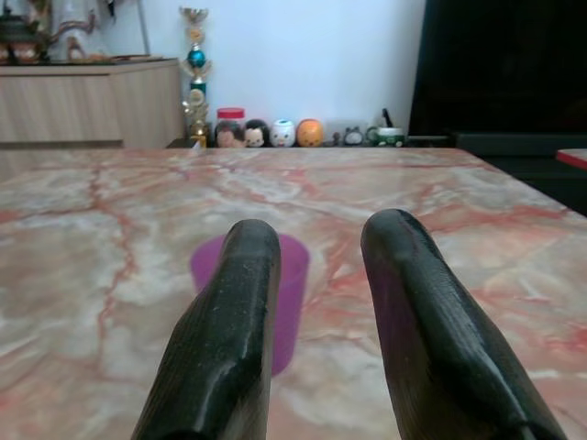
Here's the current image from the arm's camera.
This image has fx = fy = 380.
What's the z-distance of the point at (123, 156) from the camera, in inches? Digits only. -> 30.0
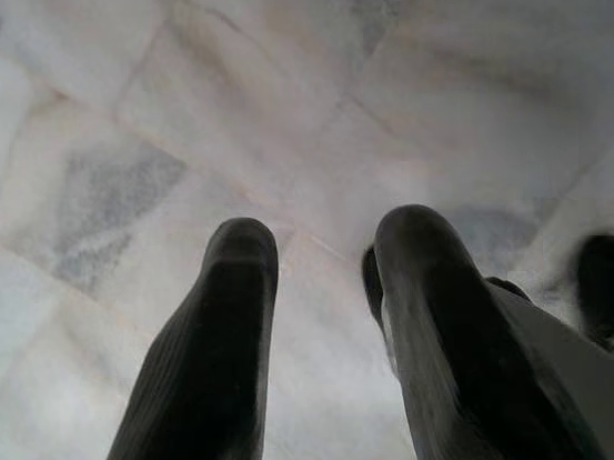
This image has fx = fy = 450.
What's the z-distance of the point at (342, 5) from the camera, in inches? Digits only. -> 24.1
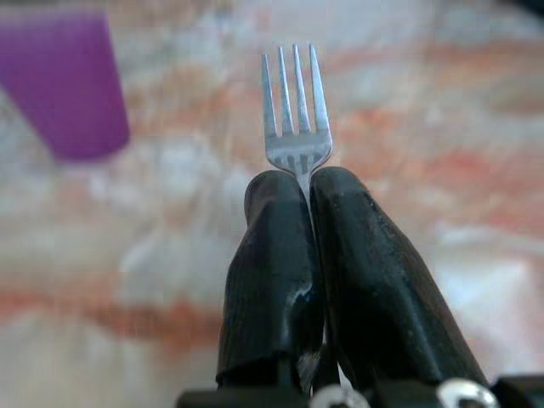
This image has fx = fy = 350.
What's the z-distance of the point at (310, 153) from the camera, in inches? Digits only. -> 4.4
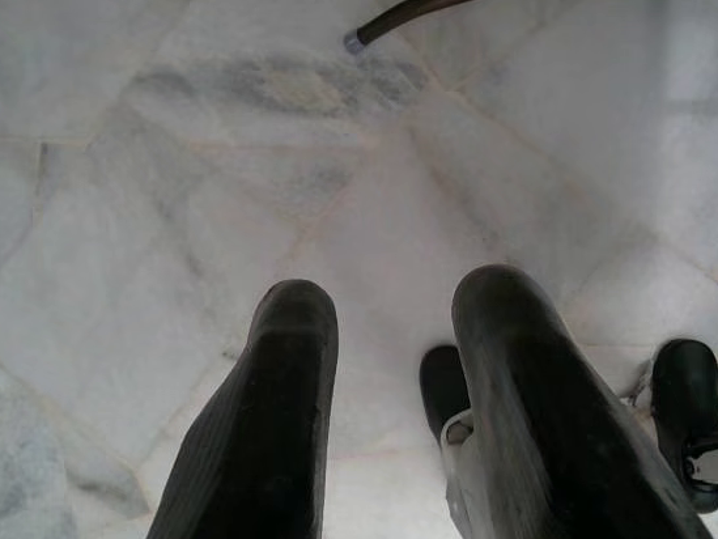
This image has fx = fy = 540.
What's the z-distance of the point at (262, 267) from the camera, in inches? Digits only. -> 26.3
